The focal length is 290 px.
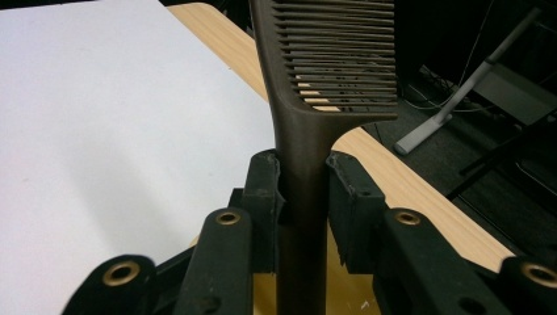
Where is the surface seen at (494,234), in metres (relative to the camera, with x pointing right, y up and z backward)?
(0.824, -0.294, -1.078)

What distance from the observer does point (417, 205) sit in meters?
0.30

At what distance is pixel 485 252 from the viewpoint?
28.6 centimetres

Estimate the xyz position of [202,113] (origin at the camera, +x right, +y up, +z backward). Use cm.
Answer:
(-7.8, 4.5, -29.7)

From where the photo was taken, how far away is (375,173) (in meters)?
0.32

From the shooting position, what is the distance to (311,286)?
8.9 cm

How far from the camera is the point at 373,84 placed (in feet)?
0.29

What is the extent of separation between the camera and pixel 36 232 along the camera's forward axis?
0.19 m

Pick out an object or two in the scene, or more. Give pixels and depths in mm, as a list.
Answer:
- brown comb (309, 118): 83 mm

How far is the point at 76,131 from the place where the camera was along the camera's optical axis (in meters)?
0.25

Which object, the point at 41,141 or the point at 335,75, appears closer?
the point at 335,75

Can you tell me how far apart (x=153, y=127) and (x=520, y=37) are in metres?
1.35

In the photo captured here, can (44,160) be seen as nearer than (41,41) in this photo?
Yes

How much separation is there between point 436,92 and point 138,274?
1808 millimetres

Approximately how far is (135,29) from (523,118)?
143.3cm

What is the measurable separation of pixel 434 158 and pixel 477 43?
0.55 metres

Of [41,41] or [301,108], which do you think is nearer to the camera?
[301,108]

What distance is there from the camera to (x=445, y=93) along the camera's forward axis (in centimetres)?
154.4
